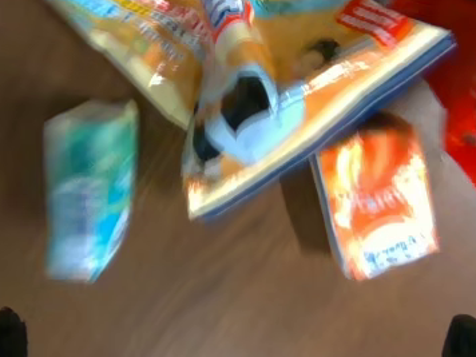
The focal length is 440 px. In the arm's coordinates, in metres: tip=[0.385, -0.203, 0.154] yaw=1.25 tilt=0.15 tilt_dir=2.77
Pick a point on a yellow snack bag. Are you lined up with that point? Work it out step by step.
Yellow snack bag: at (265, 55)
Where the gripper would land: (232, 186)
Offset right in the picture ~ 0.013 m
Offset up in the picture ~ 0.058 m
Picture right, in the arm's axes = (cos(yaw), sin(yaw)) = (cos(1.25), sin(1.25)) = (0.315, 0.949)
Picture up, in the arm's axes = (-sin(yaw), cos(yaw)) = (-0.949, 0.315)
Move = offset right * picture right + offset up * picture up = 0.013 * (0.315, 0.949) + 0.058 * (-0.949, 0.315) = (-0.051, 0.031) m
New position = tip + move = (0.385, -0.203) + (-0.051, 0.031) = (0.334, -0.172) m
Length of the move = sqrt((-0.051)**2 + 0.031**2) = 0.060 m
Lined up (within 0.02 m)? 0.060 >= 0.02, so no
